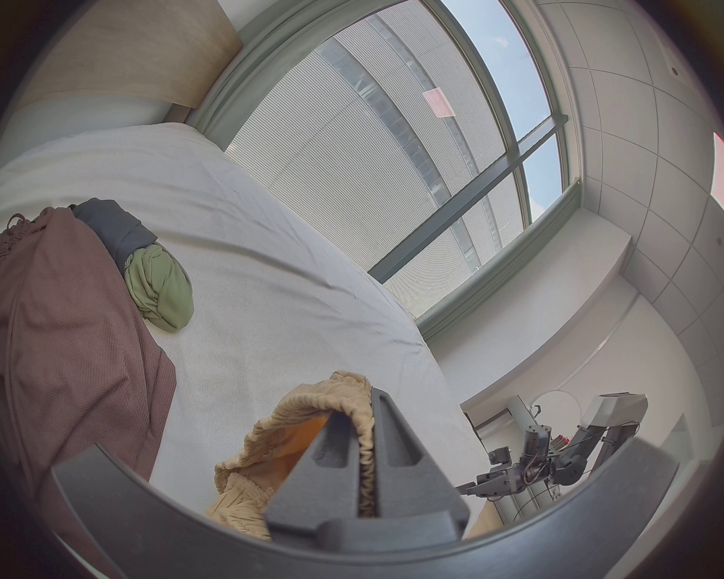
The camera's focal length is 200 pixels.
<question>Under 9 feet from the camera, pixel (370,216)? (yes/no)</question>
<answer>yes</answer>
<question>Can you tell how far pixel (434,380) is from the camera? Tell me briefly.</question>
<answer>Pixel (434,380) has a depth from the camera of 3.0 feet.</answer>
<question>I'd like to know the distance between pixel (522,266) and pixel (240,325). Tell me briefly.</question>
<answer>The 3D distance between pixel (522,266) and pixel (240,325) comes to 8.1 feet.</answer>
